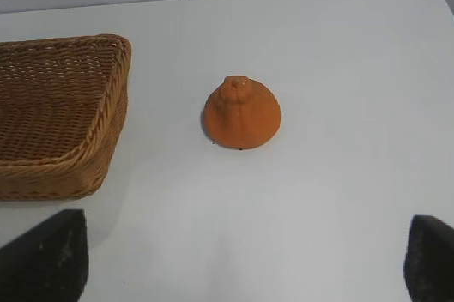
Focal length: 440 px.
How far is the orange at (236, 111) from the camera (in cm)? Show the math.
True span ≈ 9.3 cm
Opposite edges: (207, 100), (278, 129)
Span in the image = sqrt((278 - 207)^2 + (129 - 100)^2) = 77 px
Depth = focal length * true span / span in the image = 440 * 9.3 / 77 = 53.1 cm
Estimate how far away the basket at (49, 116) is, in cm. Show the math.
True span ≈ 19.3 cm
Opposite edges: (51, 39), (51, 199)
Span in the image = 199 - 39 = 160 px
Depth = focal length * true span / span in the image = 440 * 19.3 / 160 = 53.1 cm
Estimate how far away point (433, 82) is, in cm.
56.9
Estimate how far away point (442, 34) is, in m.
0.639
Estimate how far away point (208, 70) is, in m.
0.627
